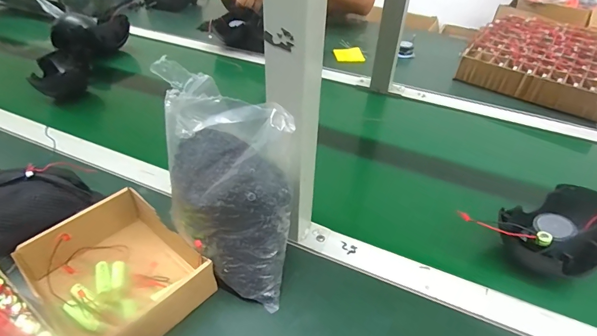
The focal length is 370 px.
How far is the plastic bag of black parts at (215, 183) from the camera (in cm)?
37.4
